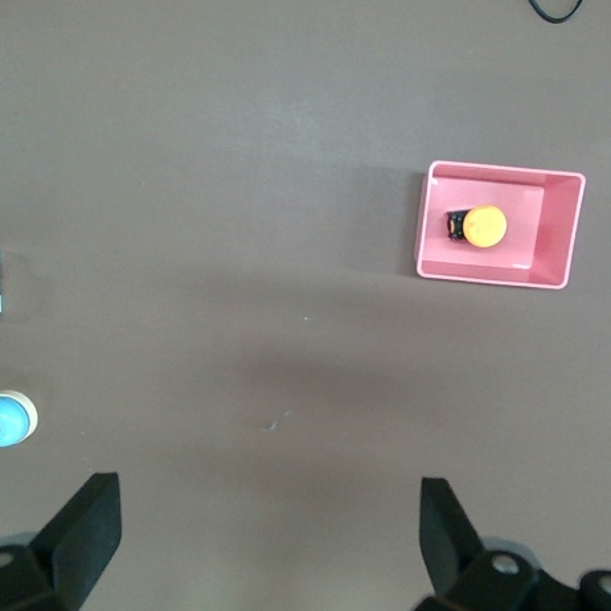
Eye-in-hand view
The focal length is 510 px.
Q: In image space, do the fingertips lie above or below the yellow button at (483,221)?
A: In the picture, the fingertips are below the yellow button at (483,221).
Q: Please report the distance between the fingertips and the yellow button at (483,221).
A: Distance from the claw tips to the yellow button at (483,221) is estimated at 372 millimeters.
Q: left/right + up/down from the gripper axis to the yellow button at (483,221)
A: The in-plane displacement from the gripper axis to the yellow button at (483,221) amounts to 173 millimeters right and 99 millimeters up.
